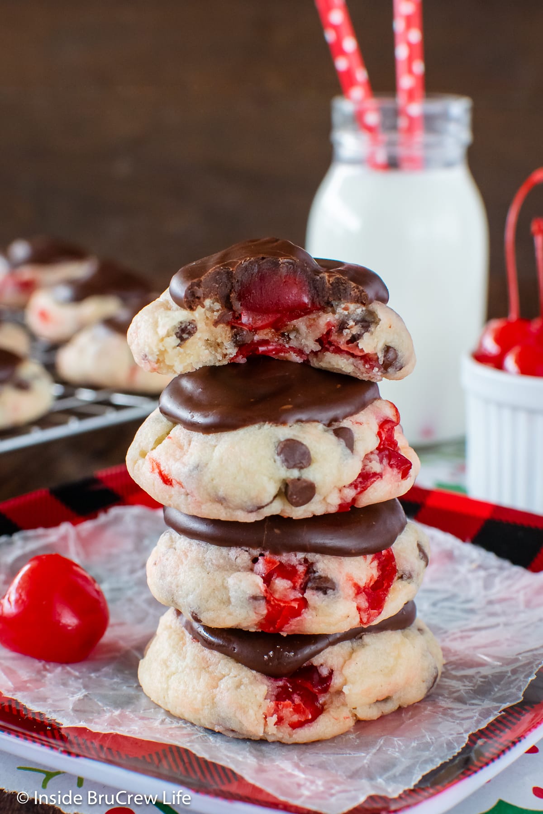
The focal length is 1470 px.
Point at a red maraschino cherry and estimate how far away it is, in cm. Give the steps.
Location: (501, 339)
Opposite edges: (476, 361), (526, 319)
Size in the image = √((526 - 476)² + (361 - 319)²) = 65 px
True size ≈ 2.1 cm
Depth = focal length × true size / size in the image = 1470 × 2.1 / 65 = 47.5 cm
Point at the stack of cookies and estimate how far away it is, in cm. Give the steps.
Location: (282, 499)
Opposite edges: (261, 243), (298, 739)
Size in the image = √((298 - 261)² + (739 - 243)²) = 497 px
True size ≈ 10.9 cm
Depth = focal length × true size / size in the image = 1470 × 10.9 / 497 = 32.2 cm
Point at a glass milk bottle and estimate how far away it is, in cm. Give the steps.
Location: (412, 247)
Opposite edges: (385, 97), (446, 439)
Size in the image = √((446 - 385)² + (439 - 97)²) = 347 px
True size ≈ 12.5 cm
Depth = focal length × true size / size in the image = 1470 × 12.5 / 347 = 53.0 cm
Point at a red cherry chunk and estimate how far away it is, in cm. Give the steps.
Location: (383, 458)
Opposite edges: (344, 510), (399, 416)
Size in the image = √((399 - 344)² + (510 - 416)²) = 109 px
True size ≈ 2.4 cm
Depth = focal length × true size / size in the image = 1470 × 2.4 / 109 = 32.4 cm
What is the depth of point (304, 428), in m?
0.316
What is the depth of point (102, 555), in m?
0.418
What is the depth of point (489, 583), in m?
0.394
